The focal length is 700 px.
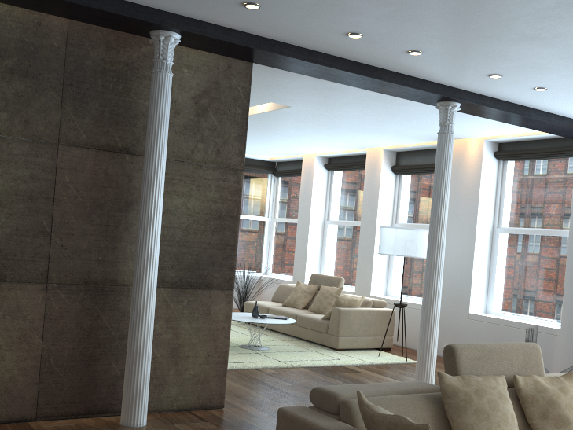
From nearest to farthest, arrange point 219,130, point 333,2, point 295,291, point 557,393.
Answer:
point 557,393 → point 333,2 → point 219,130 → point 295,291

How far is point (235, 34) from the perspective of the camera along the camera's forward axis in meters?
5.29

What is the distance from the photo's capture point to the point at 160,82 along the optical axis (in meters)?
5.12

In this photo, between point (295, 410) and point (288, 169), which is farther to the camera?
point (288, 169)

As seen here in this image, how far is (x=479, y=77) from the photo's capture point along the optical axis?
20.1ft

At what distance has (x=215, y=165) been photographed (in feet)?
18.7

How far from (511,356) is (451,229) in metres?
5.67

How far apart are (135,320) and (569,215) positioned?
5.87m

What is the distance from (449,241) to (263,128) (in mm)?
3058

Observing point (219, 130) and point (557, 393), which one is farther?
point (219, 130)

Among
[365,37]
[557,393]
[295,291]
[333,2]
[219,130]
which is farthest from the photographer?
[295,291]

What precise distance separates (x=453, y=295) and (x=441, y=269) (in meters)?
3.06

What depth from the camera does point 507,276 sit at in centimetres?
928

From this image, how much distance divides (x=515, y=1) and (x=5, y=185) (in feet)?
11.6

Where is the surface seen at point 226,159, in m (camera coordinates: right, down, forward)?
(-0.49, -0.46, 5.75)

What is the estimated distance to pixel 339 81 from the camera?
6.24 meters

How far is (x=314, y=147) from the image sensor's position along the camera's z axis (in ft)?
37.9

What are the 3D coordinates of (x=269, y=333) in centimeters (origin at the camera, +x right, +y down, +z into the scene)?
(-25, 178, 1038)

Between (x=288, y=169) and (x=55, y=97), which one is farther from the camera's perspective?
(x=288, y=169)

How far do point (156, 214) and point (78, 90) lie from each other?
3.46 feet

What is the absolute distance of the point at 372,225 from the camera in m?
11.2

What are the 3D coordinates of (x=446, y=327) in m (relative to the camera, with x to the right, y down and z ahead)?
(2.22, 1.56, 9.63)

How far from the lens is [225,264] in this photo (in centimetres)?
576
